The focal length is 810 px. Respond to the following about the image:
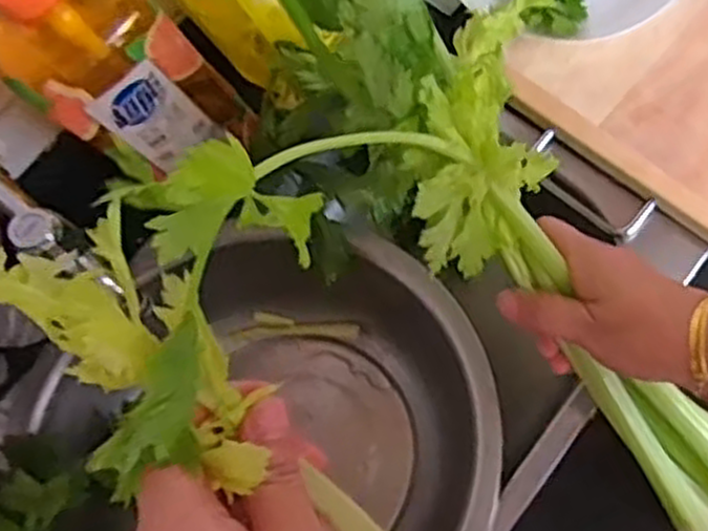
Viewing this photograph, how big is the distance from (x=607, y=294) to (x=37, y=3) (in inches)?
13.68

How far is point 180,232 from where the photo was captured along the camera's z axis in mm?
312

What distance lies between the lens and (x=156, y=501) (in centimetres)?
28.5

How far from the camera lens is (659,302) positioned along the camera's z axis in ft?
1.277

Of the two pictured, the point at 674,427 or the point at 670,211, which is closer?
the point at 674,427

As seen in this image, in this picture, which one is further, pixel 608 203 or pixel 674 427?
pixel 608 203

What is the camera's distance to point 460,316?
58.7 cm

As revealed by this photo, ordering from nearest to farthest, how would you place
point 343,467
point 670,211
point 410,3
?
point 410,3
point 670,211
point 343,467

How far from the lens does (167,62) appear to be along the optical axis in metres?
0.538

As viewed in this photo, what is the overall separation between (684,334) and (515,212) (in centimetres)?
10.7

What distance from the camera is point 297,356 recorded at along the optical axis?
2.339 feet

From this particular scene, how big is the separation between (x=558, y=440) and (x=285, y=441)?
11.50 inches

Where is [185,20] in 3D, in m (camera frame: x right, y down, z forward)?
(-0.118, -0.178, 0.619)

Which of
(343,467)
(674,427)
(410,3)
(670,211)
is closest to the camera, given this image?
(410,3)

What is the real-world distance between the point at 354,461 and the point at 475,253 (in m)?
0.330

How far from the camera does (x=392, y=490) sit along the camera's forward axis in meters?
0.663

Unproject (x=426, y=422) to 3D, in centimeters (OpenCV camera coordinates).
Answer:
(6.0, 12.4, 65.9)

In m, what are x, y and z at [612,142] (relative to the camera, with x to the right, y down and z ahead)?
(0.188, -0.090, 0.568)

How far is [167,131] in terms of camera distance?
57.9 cm

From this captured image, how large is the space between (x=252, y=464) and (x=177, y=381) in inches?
1.43

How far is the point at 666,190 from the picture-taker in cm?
55.2

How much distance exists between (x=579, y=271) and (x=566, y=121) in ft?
0.639

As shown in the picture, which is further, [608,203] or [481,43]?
[608,203]
